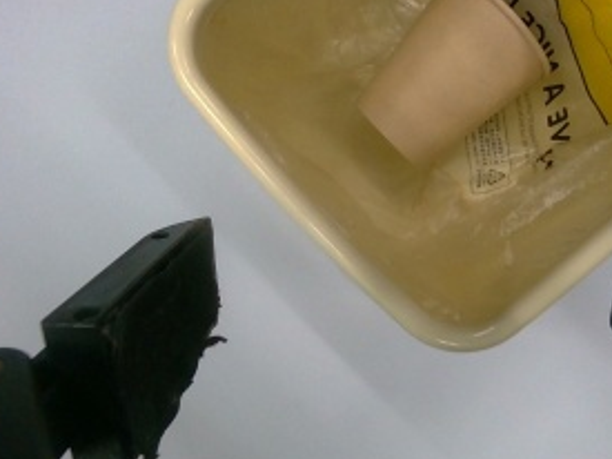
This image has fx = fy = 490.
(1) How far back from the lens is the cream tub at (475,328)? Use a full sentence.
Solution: The distance between the camera and the cream tub at (475,328) comes out to 0.157 metres.
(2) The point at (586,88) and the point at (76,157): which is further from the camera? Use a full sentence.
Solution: Between the point at (76,157) and the point at (586,88), the one that lies farther from the camera is the point at (76,157).
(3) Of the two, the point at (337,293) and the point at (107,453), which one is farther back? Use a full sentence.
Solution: Depth comparison of the point at (337,293) and the point at (107,453): the farther is the point at (337,293).
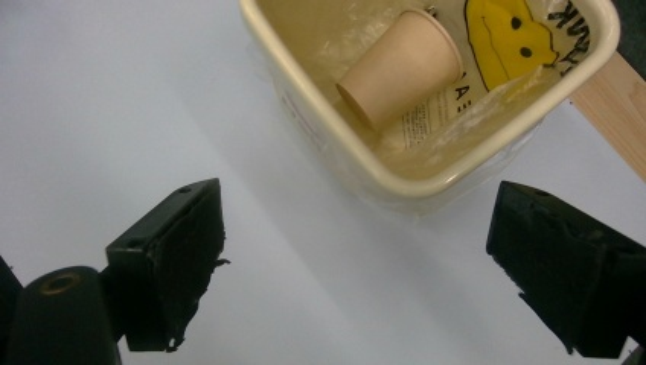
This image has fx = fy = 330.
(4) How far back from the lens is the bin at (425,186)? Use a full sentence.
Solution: The distance between the camera and the bin at (425,186) comes out to 0.158 metres.
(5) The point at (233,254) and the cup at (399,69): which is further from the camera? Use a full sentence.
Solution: Between the cup at (399,69) and the point at (233,254), the one that lies farther from the camera is the point at (233,254).
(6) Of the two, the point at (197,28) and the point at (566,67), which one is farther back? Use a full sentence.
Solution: Depth comparison of the point at (197,28) and the point at (566,67): the farther is the point at (197,28).
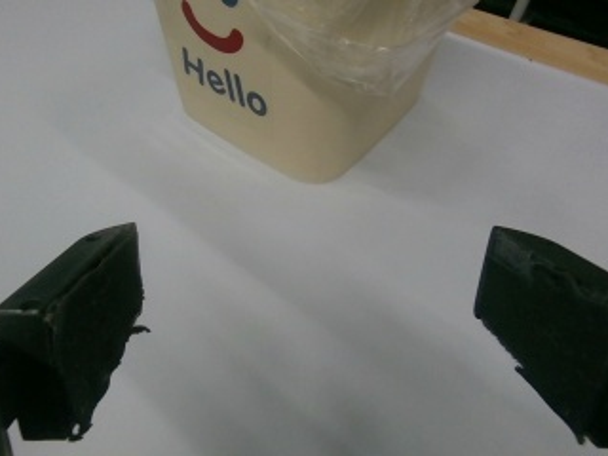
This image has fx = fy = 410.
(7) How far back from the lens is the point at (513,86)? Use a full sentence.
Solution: The distance between the camera and the point at (513,86) comes out to 0.336 metres.
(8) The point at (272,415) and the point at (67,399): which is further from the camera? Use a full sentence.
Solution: Between the point at (67,399) and the point at (272,415), the one that lies farther from the camera is the point at (272,415).
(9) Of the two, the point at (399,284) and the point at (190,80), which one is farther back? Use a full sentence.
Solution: Depth comparison of the point at (399,284) and the point at (190,80): the farther is the point at (190,80).
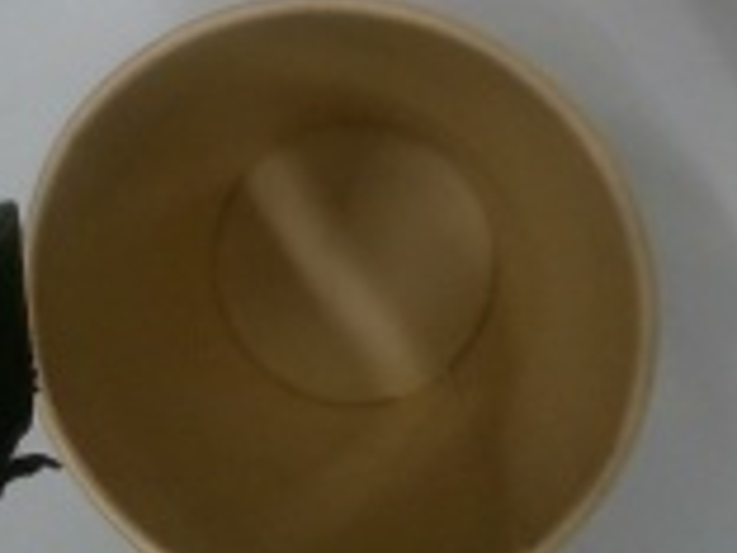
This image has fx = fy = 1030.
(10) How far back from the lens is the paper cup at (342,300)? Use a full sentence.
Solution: The distance between the camera and the paper cup at (342,300) comes out to 0.197 metres.
